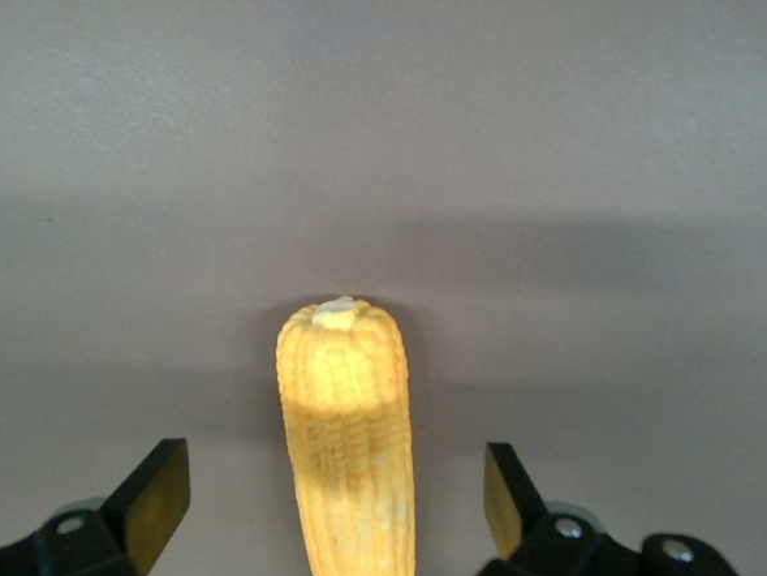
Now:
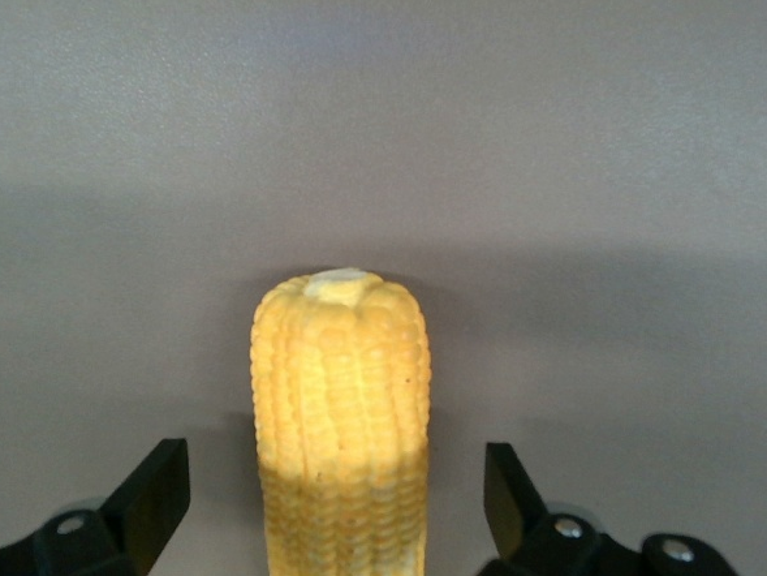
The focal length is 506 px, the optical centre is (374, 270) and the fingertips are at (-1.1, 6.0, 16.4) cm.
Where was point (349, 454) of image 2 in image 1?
[351, 434]
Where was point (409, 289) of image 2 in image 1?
[389, 312]
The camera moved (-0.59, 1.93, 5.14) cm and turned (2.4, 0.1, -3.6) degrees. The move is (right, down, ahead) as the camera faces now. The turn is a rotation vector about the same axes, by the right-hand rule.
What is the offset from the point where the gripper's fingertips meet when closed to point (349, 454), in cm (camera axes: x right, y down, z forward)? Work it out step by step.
In image 1: (351, 434)
Lens distortion: small
With the camera's turn undone = (351, 434) rotated by (-2.4, -0.1, 3.6) degrees = (339, 456)
Disparity in x = 339 - 349 = -10 px
Pixels from centre = 339 - 374 = -35 px
Depth = (focal length * move right - pixels from centre * move ahead) / disparity = (506 * (-0.59) - (-35) * 5.14) / (-10) = (-298.54 - (-179.9)) / (-10) = -118.64 / (-10) = 11.9 cm
Right of the camera = (x - centre x) * depth / focal length = (349 - 374) * 11.9 / 506 = -0.6 cm
Down from the camera = (y - centre y) * depth / focal length = (454 - 270) * 11.9 / 506 = 4.3 cm
From the fingertips = (right, down, depth) - fingertips = (-0.6, 4.3, 11.9) - (-1.1, 6.0, 16.4) = (0.5, -1.7, -4.5) cm
Between the fingers? no
